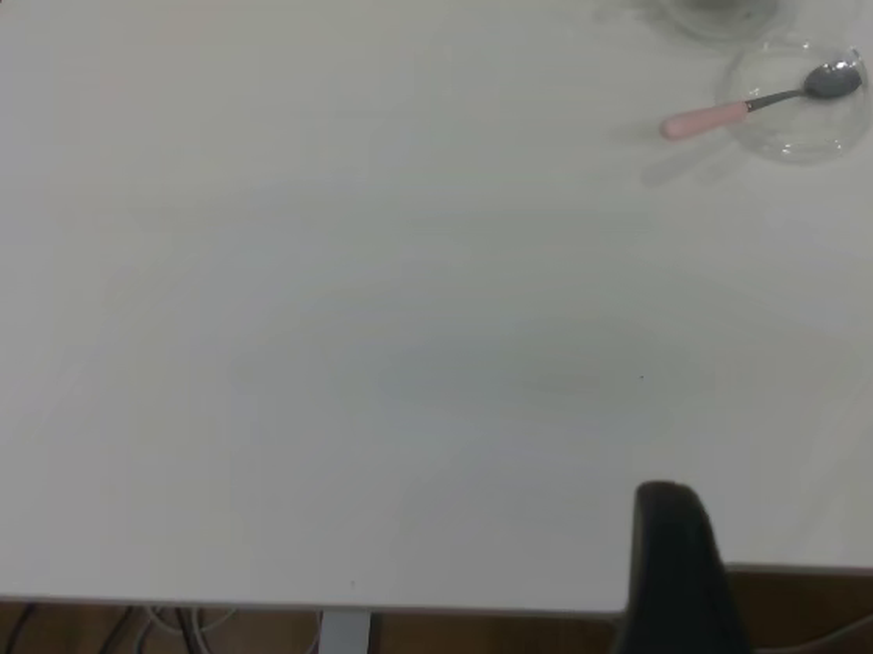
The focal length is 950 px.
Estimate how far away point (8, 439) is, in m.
0.500
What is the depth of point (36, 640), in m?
1.423
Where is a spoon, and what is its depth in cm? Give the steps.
Position in the image: (831, 81)
Edges: (664, 137), (859, 72)
Apparent size = √((859 − 664)² + (137 − 72)²) = 206 px
Actual size ≈ 12.4 cm
Depth = focal length × actual size ÷ apparent size = 950 × 12.4 ÷ 206 = 57.2 cm
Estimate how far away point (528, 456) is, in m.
0.488
